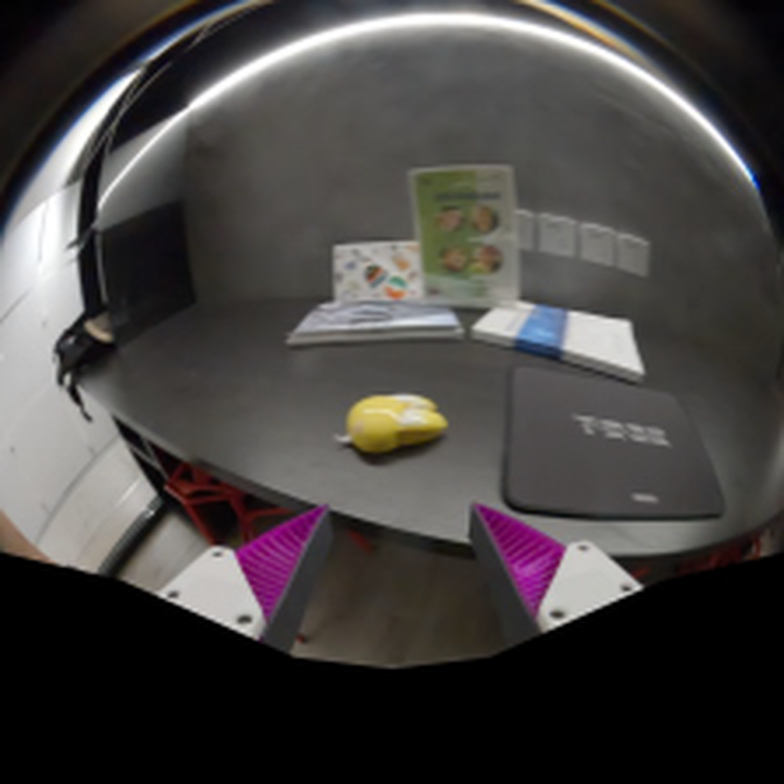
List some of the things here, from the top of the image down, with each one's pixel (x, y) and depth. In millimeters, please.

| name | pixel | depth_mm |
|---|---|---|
| white wall socket | [523, 222] | 559 |
| white wall socket | [558, 236] | 546 |
| white wall socket | [596, 243] | 515 |
| white patterned card | [379, 271] | 695 |
| stack of magazines | [330, 323] | 575 |
| white book with blue band | [603, 344] | 434 |
| yellow computer mouse | [376, 425] | 275 |
| black mouse pad | [579, 446] | 266 |
| red metal chair | [194, 488] | 640 |

